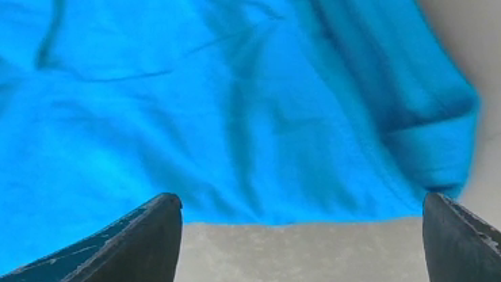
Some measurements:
[request] On which side, left or right, of the fingers is the cloth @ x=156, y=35?
[reply] left
[request] Determine if the end effector, advanced 5 cm along its pointing direction, would still be short of the cloth. Answer yes or no.
[reply] yes
